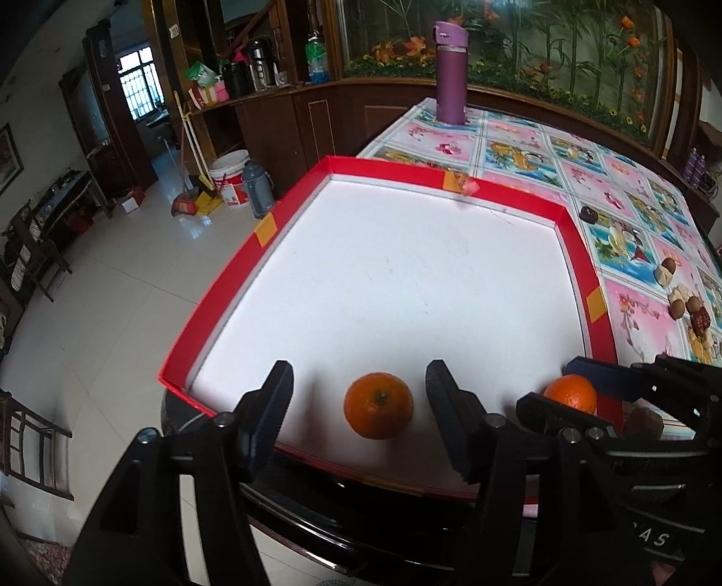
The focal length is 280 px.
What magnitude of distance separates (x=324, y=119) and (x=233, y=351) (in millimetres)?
1453

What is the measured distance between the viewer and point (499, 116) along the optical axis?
48.5 cm

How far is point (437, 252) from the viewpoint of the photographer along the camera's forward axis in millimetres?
208

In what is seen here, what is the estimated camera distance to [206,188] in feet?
5.680

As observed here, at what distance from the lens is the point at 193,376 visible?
0.148m

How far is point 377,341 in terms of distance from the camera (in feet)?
0.533

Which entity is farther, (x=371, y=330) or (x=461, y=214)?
(x=461, y=214)

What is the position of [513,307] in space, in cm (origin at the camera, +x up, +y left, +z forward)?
(-0.7, -10.9, 17.3)

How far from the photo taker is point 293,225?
0.771 ft

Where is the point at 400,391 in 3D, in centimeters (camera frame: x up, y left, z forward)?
(-4.2, -1.9, 11.8)

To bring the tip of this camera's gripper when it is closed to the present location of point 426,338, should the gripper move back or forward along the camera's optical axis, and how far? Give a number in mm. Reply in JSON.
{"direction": "forward", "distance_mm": 31}

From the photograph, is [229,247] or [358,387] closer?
[358,387]

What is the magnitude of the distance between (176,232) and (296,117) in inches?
45.78

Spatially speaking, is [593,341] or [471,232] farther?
[471,232]

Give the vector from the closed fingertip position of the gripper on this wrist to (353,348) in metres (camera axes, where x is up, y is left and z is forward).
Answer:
(0.005, 0.002, 0.029)

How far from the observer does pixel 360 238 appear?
0.221 m

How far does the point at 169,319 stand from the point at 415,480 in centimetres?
140.2

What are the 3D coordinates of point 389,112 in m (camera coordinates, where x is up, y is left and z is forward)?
(0.918, -0.157, 1.152)

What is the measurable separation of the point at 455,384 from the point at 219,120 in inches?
85.49

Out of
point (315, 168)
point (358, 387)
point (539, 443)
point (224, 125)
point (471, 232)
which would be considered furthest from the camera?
point (224, 125)

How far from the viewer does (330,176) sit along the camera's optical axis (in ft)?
0.913

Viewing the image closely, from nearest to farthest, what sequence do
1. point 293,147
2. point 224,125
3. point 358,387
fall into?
1. point 358,387
2. point 293,147
3. point 224,125

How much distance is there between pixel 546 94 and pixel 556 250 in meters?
1.287

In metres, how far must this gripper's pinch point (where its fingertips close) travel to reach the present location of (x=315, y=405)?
0.034

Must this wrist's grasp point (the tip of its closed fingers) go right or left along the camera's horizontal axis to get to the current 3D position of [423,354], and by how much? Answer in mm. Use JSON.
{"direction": "right", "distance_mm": 38}

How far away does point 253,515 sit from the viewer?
0.112 metres

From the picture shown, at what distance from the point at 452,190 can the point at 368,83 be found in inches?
47.93
